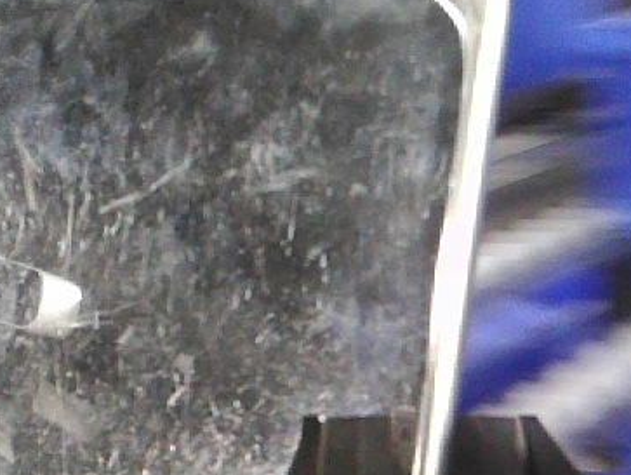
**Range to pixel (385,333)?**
Around 16.7cm

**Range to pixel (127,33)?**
Around 20.0cm

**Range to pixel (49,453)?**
Around 18.9cm

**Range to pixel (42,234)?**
Around 19.9cm

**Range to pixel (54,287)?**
Around 19.6cm

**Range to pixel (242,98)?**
Around 18.7cm

